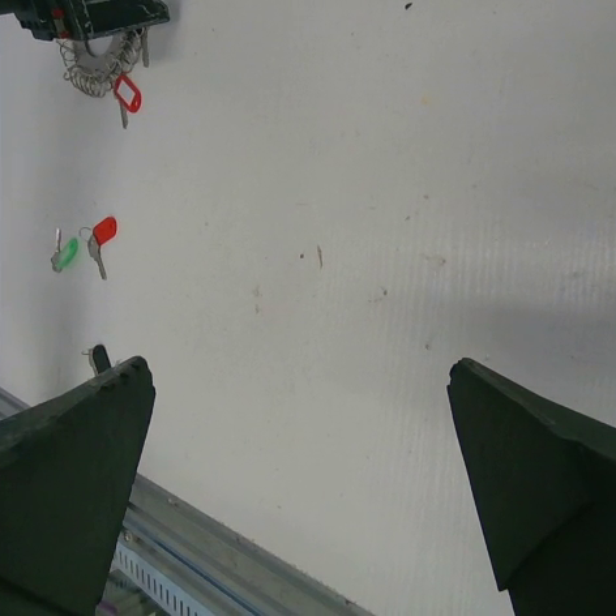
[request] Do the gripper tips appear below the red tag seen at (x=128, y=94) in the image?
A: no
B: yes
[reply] B
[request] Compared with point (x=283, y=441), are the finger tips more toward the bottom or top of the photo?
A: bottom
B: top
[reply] B
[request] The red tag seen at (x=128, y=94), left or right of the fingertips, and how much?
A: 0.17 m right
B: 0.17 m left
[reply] B
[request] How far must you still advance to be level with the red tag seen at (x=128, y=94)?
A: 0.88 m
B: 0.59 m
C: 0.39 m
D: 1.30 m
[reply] C
